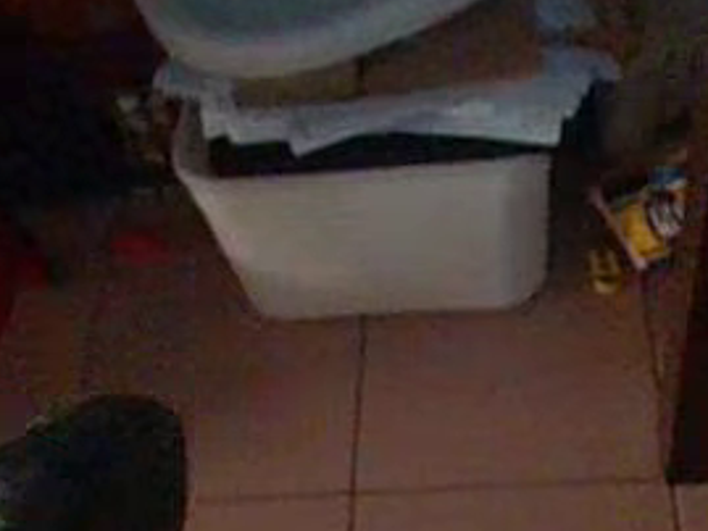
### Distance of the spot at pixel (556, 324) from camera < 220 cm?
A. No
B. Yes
B

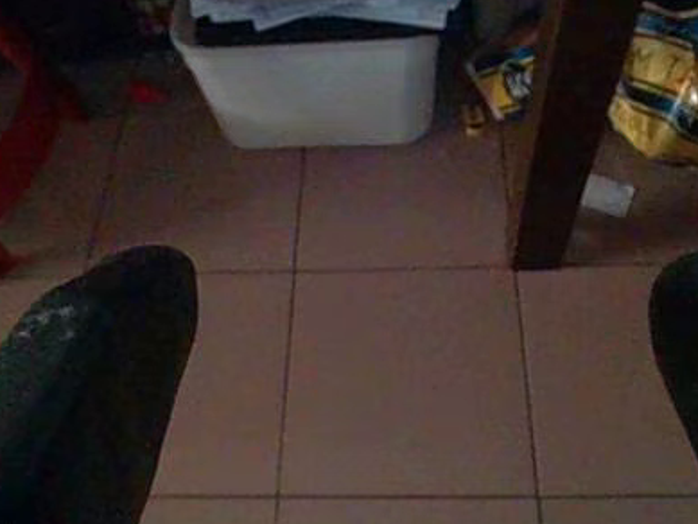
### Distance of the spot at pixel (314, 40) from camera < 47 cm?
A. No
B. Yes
A

